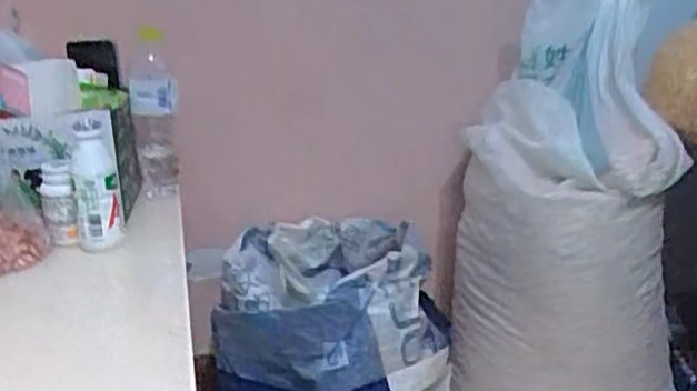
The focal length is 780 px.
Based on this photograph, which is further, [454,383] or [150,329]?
[454,383]

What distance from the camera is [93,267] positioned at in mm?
921

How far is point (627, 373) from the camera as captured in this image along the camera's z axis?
1.032 m

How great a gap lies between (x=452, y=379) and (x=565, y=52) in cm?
48.8

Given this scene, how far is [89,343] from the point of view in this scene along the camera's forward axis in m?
0.891

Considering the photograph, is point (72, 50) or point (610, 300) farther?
point (72, 50)

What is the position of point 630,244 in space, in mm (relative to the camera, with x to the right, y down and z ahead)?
(353, 62, 980)

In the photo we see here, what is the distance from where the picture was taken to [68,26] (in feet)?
3.538

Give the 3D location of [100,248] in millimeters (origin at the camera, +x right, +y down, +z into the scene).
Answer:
(-292, 62, 915)

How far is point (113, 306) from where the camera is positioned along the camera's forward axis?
91.3cm

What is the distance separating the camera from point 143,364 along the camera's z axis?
0.886 m

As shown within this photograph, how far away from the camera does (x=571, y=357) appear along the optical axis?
3.418 ft

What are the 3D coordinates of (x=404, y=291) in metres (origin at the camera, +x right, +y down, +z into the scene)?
(0.067, 0.116, 0.945)

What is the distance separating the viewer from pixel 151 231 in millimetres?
1165

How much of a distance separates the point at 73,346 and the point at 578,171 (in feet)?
2.091

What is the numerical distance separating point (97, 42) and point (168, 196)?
0.780 feet

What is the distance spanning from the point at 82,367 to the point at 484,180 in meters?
0.563

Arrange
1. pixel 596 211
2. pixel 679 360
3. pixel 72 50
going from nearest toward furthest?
1. pixel 596 211
2. pixel 72 50
3. pixel 679 360

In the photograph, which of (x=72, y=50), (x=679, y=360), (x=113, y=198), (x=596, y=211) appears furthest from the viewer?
(x=679, y=360)

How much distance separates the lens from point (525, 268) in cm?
103.5

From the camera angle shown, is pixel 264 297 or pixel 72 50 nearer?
pixel 264 297

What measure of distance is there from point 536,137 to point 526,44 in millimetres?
118

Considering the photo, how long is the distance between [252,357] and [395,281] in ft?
0.704
